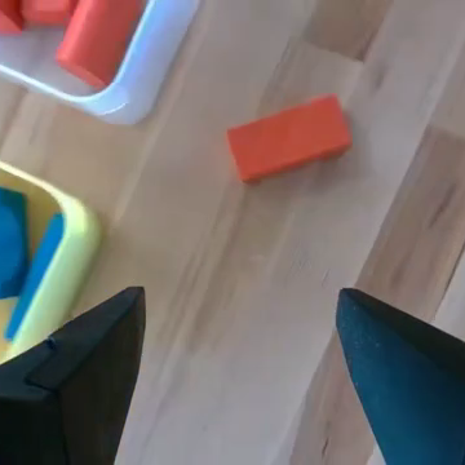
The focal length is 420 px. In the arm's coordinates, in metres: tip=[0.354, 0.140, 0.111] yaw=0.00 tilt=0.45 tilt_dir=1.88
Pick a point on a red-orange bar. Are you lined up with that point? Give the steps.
Red-orange bar: pixel (111, 31)
Where the gripper would land: (262, 288)
Error right in the picture: about -0.072 m
Error up in the picture: about 0.128 m
Picture right, in the arm's axes = (cos(yaw), sin(yaw)) = (cos(0.00), sin(0.00)) = (1.000, 0.000)
Picture up, in the arm's axes = (-sin(yaw), cos(yaw)) = (0.000, 1.000)
Move = error right * picture right + error up * picture up = -0.072 * (1.000, 0.000) + 0.128 * (0.000, 1.000) = (-0.072, 0.128) m
Target = tip + move = (0.354, 0.140) + (-0.072, 0.128) = (0.282, 0.268) m
Distance to move = sqrt((-0.072)^2 + 0.128^2) = 0.147 m
Lined up (within 0.02 m)? 0.147 >= 0.02, so no
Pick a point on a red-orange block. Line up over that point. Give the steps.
Red-orange block: pixel (301, 136)
Where the gripper would land: (262, 288)
Error right in the picture: about 0.021 m
Error up in the picture: about 0.079 m
Picture right, in the arm's axes = (cos(yaw), sin(yaw)) = (cos(0.00), sin(0.00)) = (1.000, 0.000)
Picture up, in the arm's axes = (-sin(yaw), cos(yaw)) = (0.000, 1.000)
Move = error right * picture right + error up * picture up = 0.021 * (1.000, 0.000) + 0.079 * (0.000, 1.000) = (0.021, 0.079) m
Target = tip + move = (0.354, 0.140) + (0.021, 0.079) = (0.375, 0.219) m
Distance to move = sqrt(0.021^2 + 0.079^2) = 0.082 m
Lined up before moving (within 0.02 m)? 0.082 >= 0.02, so no
